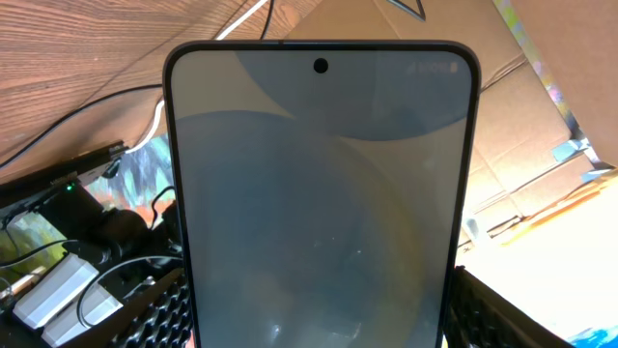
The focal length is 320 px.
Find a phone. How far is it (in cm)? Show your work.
Pixel: (321, 129)
Opposite edges: (177, 194), (463, 194)
Span in the image = 463 − 177 = 286 px
Real span ≈ 7.6 cm
Depth = focal length × real span / span in the image = 320 × 7.6 / 286 = 8.5 cm
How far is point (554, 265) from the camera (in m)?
0.975
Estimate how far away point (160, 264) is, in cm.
45.3
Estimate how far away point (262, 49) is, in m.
0.074
